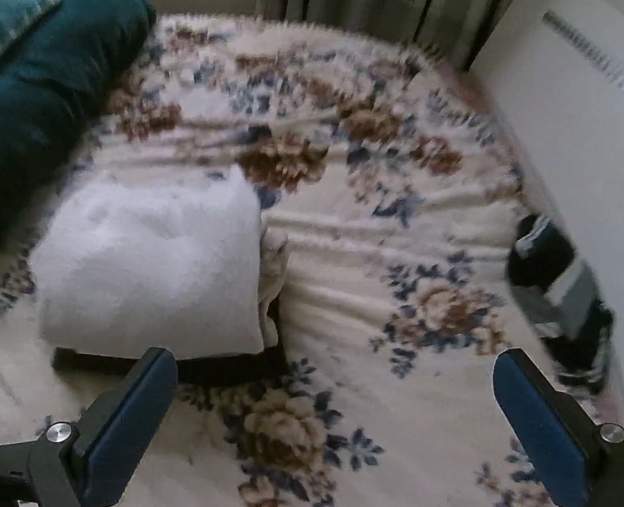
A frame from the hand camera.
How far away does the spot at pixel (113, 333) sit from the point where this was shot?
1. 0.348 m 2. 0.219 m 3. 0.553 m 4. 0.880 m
1. 0.348 m

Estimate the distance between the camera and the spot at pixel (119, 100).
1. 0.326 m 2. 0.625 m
2. 0.625 m

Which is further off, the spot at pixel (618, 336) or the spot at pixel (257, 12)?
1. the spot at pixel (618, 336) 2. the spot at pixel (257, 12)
2. the spot at pixel (257, 12)

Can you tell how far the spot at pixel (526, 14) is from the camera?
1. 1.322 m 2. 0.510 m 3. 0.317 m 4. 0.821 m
4. 0.821 m

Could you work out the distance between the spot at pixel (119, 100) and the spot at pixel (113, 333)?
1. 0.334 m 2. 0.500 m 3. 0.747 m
2. 0.500 m

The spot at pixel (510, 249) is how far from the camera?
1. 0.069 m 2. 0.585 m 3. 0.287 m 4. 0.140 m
2. 0.585 m

